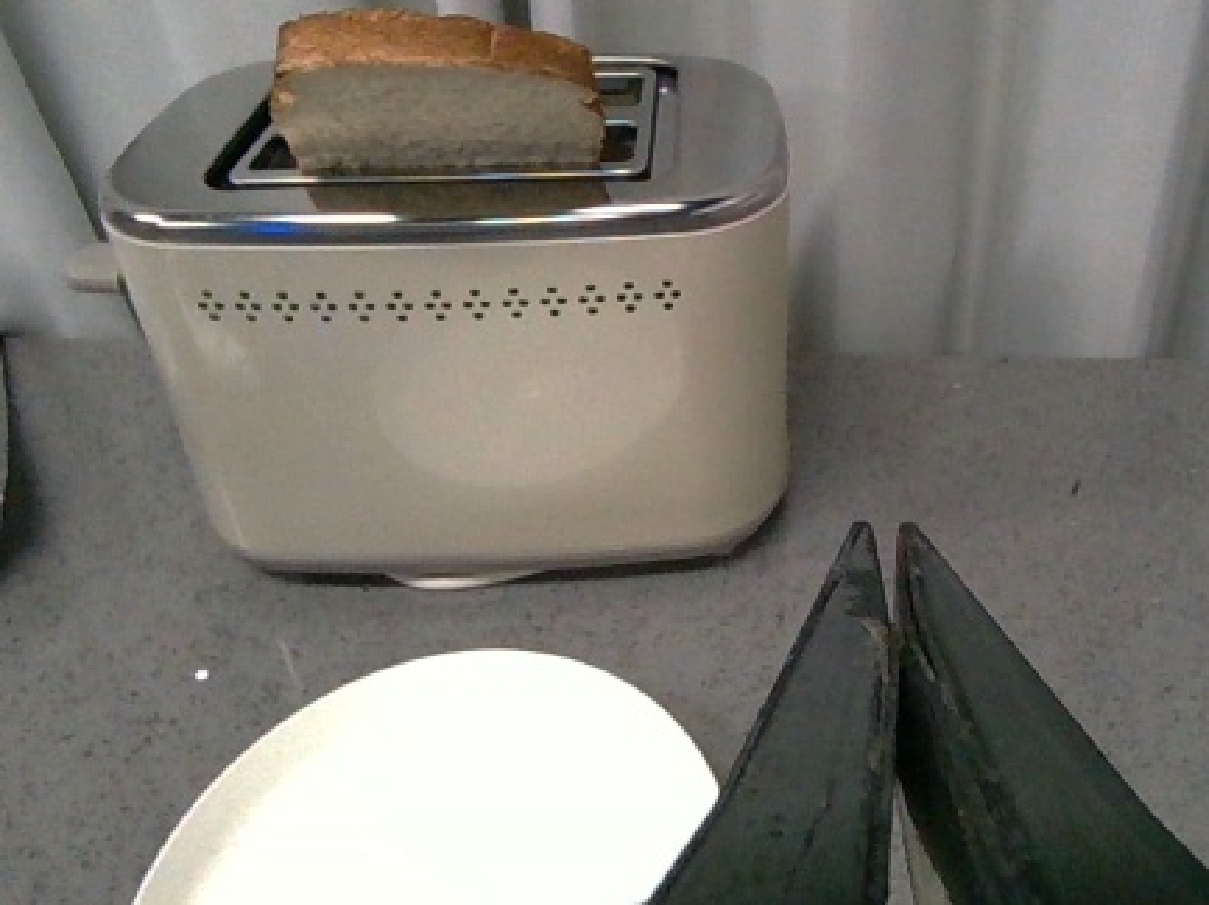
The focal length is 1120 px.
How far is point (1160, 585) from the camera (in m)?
0.47
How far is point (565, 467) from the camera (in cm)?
43.1
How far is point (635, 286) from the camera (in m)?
0.39
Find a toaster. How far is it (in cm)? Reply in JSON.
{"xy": [473, 330], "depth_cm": 39.4}
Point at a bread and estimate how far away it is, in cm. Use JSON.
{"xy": [436, 93], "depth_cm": 34.3}
